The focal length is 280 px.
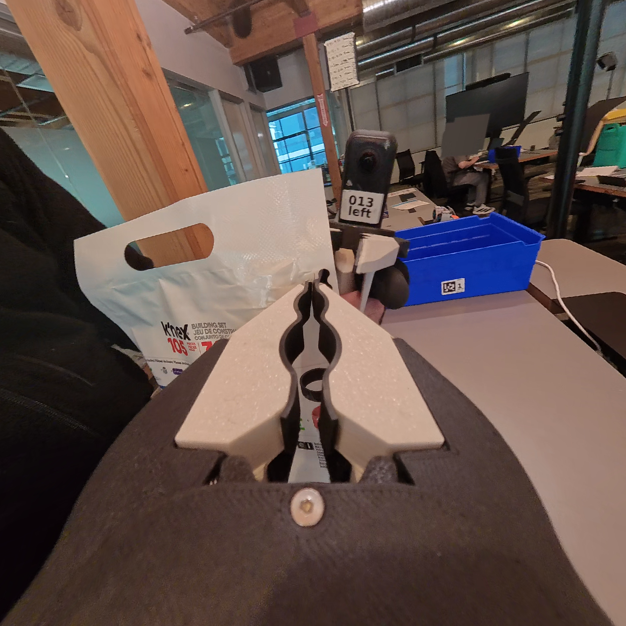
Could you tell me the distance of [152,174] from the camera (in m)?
0.657

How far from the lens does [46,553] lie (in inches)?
9.75

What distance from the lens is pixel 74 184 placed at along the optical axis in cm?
203.3

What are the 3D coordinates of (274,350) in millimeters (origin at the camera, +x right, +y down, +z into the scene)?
(-12, 12, 89)

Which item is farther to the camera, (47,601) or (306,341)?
(306,341)

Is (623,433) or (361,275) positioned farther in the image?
(623,433)

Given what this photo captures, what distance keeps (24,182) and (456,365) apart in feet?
1.890

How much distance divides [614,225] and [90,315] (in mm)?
3801

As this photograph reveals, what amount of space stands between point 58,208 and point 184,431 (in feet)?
1.352

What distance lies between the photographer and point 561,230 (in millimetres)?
891

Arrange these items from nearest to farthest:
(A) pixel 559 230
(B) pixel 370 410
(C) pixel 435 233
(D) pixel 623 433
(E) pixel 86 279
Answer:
1. (B) pixel 370 410
2. (E) pixel 86 279
3. (D) pixel 623 433
4. (C) pixel 435 233
5. (A) pixel 559 230

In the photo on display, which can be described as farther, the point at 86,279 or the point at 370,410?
the point at 86,279

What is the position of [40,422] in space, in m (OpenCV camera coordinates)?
(-0.239, 0.096, 0.246)

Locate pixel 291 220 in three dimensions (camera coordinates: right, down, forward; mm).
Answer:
(-11, -47, 145)

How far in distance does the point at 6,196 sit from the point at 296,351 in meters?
0.369

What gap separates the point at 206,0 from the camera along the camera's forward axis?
11.823ft

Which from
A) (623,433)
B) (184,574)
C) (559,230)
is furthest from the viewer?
(559,230)

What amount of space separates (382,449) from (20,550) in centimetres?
35.1

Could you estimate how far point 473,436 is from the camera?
0.066 metres

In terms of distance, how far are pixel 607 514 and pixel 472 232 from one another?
580 mm

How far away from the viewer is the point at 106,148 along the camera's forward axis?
2.120 ft

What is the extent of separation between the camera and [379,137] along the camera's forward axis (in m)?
0.241

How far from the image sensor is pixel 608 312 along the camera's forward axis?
0.432 metres
